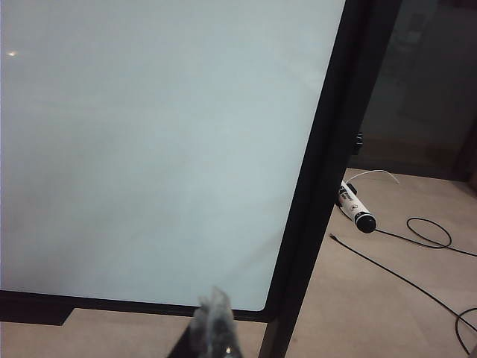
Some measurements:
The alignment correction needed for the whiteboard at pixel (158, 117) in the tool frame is 0.066 meters left and 0.023 meters down.
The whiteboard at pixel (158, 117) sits 0.215 meters from the gripper's fingertips.
